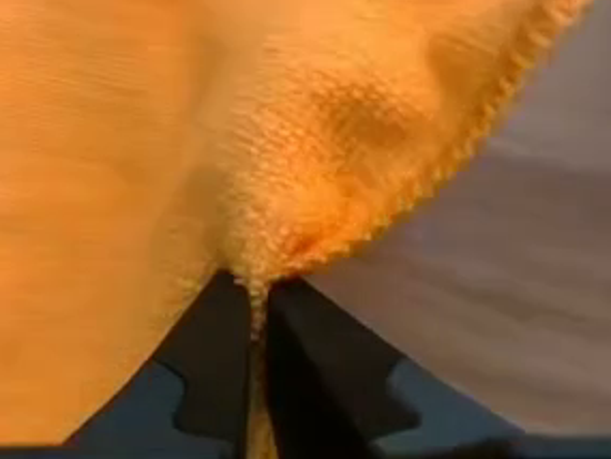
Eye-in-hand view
How far is pixel <108, 9> from me, looking through this camera? Reply in plain English.

16 cm.

What's the distance from my viewpoint to pixel <7, 176>? Reply in plain English.

Its depth is about 16 cm.

Find the depth of pixel <71, 256>. Reply in plain English.

Somewhere near 16 cm.

how far pixel <414, 275> from pixel <108, 9>
Reply in plain English.

That's roughly 10 cm.

